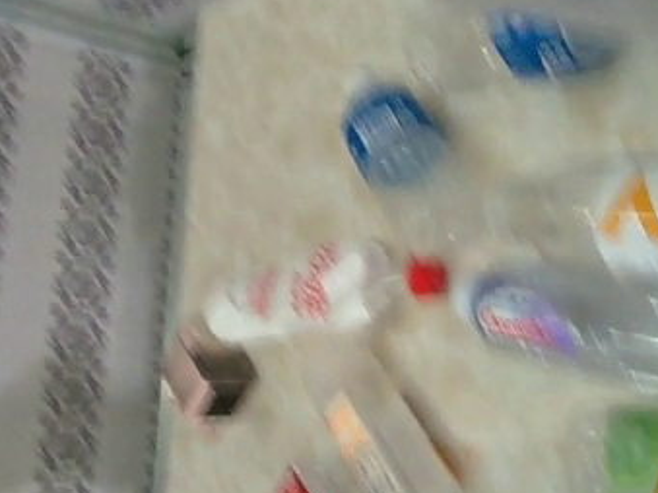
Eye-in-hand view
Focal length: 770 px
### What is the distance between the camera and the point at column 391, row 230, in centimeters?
Roughly 60 centimeters

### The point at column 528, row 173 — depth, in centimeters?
Roughly 51 centimeters

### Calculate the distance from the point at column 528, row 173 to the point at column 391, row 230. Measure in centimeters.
Roughly 13 centimeters

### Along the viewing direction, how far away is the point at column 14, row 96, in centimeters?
Roughly 82 centimeters

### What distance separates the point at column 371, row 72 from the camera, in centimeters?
Roughly 64 centimeters

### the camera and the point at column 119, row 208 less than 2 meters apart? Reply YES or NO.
YES

